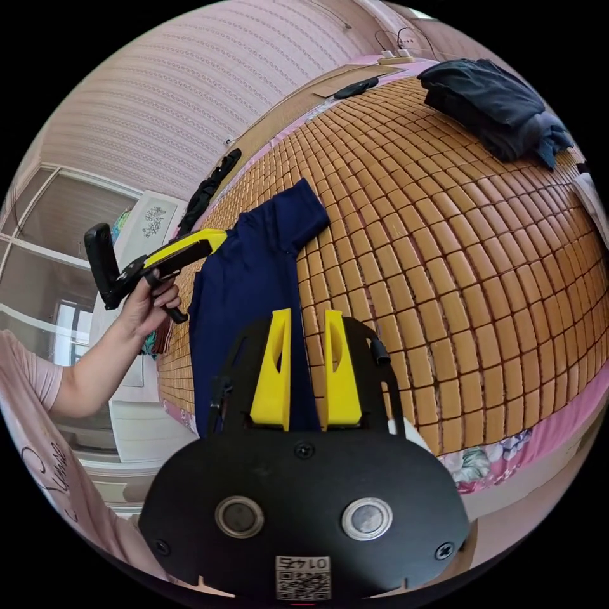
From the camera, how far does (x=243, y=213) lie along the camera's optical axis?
1.477 ft

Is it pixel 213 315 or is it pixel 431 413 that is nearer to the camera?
pixel 431 413

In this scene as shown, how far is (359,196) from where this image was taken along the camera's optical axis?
25.0 centimetres

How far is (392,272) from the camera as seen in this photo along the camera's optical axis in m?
0.201

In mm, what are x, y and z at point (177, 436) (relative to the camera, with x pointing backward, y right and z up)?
(-1093, -1097, -1099)

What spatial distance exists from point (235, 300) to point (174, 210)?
192.3cm

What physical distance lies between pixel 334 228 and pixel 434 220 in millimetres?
152

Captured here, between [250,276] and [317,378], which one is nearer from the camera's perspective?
[317,378]

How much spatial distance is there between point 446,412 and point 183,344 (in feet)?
2.622

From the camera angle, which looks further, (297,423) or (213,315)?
(213,315)

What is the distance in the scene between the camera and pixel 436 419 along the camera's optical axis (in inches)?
5.38

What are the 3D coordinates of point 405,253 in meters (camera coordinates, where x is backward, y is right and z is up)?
(-0.193, 0.127, 0.071)

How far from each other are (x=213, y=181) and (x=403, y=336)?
124.8cm

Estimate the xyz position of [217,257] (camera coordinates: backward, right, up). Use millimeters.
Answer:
(-522, -272, 172)

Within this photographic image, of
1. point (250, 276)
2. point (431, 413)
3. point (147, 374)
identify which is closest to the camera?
point (431, 413)

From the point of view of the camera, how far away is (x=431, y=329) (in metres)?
0.163

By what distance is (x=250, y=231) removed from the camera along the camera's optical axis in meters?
0.428

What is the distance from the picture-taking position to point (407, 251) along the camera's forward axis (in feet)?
0.628

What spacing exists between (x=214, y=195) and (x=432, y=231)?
1136 mm

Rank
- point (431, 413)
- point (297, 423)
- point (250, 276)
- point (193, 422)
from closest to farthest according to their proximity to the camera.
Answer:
point (431, 413), point (297, 423), point (250, 276), point (193, 422)

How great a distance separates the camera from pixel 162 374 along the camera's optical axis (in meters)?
0.893

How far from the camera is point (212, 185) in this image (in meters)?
0.855

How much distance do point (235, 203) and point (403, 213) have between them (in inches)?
23.64
